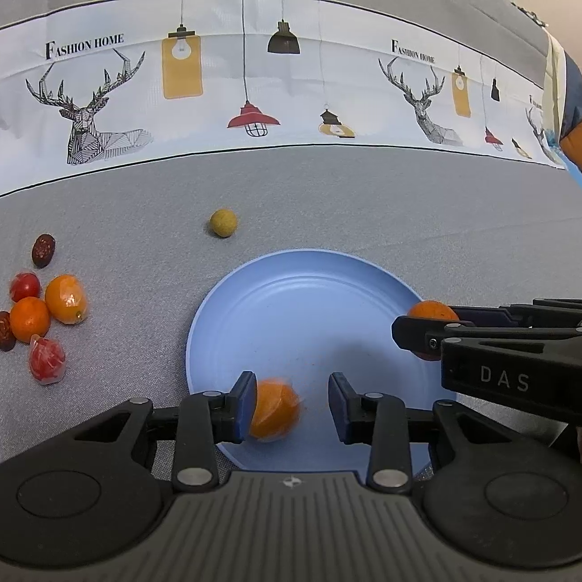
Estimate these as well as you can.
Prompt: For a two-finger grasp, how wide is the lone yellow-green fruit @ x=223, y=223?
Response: 1.1 in.

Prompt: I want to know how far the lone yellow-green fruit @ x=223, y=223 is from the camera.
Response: 12.1 in.

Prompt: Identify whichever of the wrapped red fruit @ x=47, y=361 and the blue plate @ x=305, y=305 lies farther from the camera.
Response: The blue plate.

